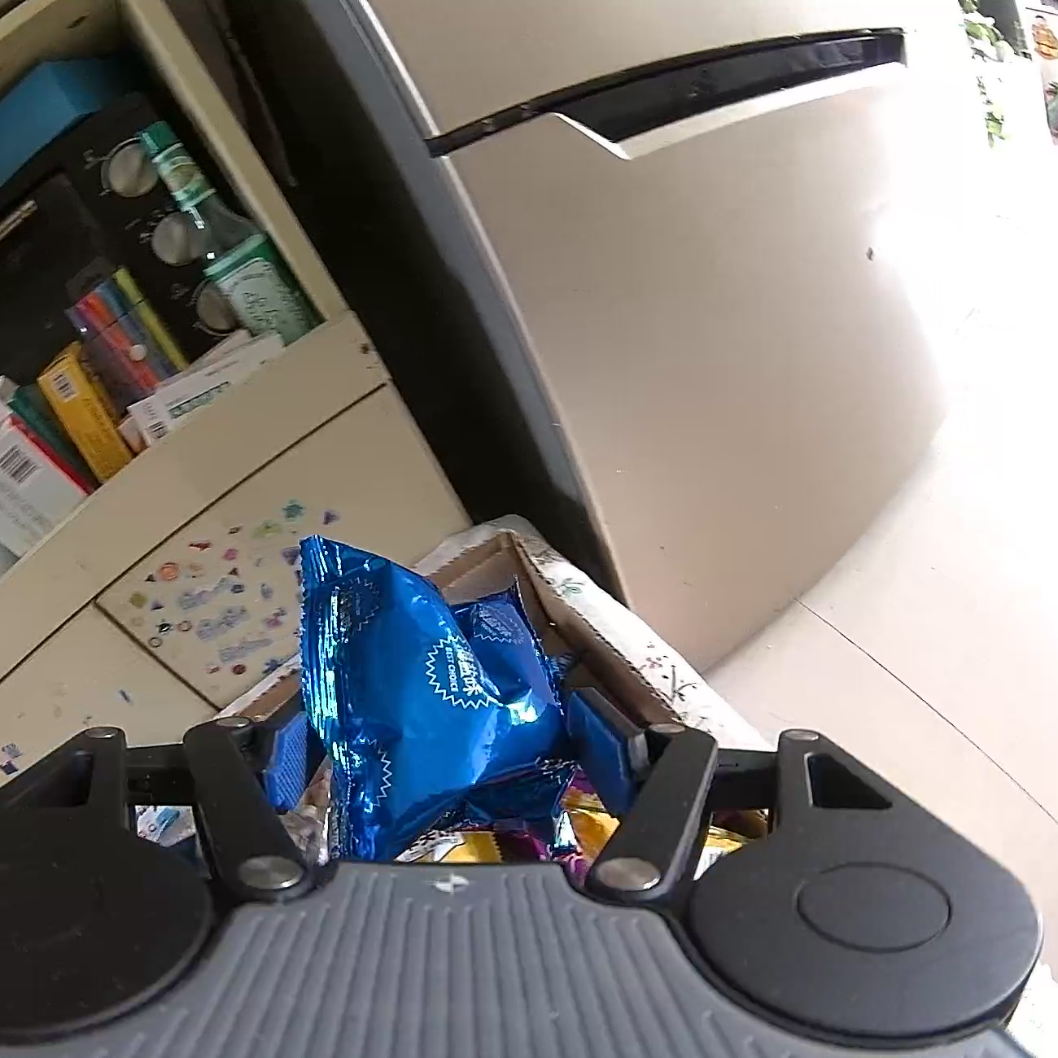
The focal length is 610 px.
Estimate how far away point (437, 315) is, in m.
0.469
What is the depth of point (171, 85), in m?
0.275
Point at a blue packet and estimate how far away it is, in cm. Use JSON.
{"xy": [426, 699], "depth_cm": 11.2}
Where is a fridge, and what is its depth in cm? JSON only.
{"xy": [647, 255], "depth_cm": 31.8}
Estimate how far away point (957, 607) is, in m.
0.507
